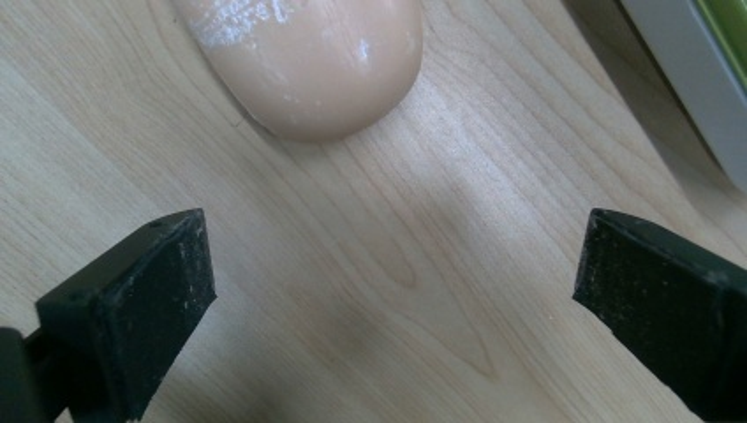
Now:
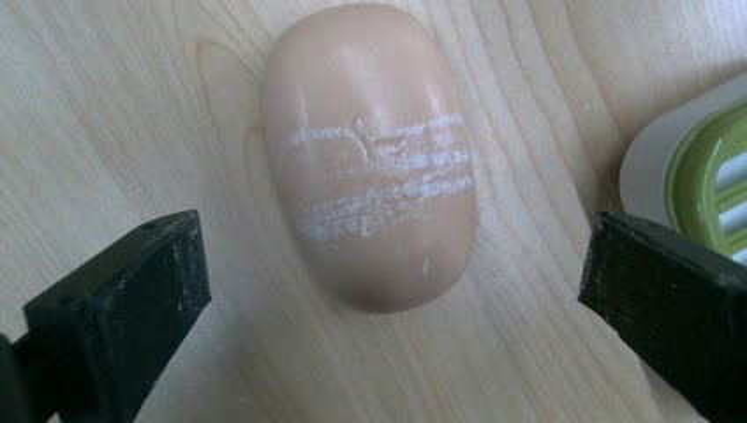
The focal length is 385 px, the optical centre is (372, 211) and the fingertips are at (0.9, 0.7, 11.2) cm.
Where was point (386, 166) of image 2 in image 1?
out of view
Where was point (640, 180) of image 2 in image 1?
out of view
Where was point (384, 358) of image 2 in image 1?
[366, 208]
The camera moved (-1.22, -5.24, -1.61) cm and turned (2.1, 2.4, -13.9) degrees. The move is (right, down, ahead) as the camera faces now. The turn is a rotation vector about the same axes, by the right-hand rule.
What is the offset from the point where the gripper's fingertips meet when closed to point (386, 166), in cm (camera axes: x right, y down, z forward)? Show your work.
Match in image 1: out of view, so can't triangulate
Estimated depth ≈ 10.3 cm
Right of the camera = (x - centre x) × depth / focal length = (386 - 372) × 10.3 / 385 = 0.4 cm
Down from the camera = (y - centre y) × depth / focal length = (166 - 211) × 10.3 / 385 = -1.2 cm
From the fingertips = (right, down, depth) - fingertips = (0.4, -1.2, 10.3) - (0.9, 0.7, 11.2) = (-0.5, -1.9, -0.9) cm
Between the fingers? no
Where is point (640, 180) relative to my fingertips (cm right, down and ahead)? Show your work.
Match in image 1: out of view, so can't triangulate
Estimated depth ≈ 12.2 cm
Right of the camera = (x - centre x) × depth / focal length = (640 - 372) × 12.2 / 385 = 8.5 cm
Down from the camera = (y - centre y) × depth / focal length = (180 - 211) × 12.2 / 385 = -1.0 cm
From the fingertips = (right, down, depth) - fingertips = (8.5, -1.0, 12.2) - (0.9, 0.7, 11.2) = (7.6, -1.7, 1.0) cm
Between the fingers? no
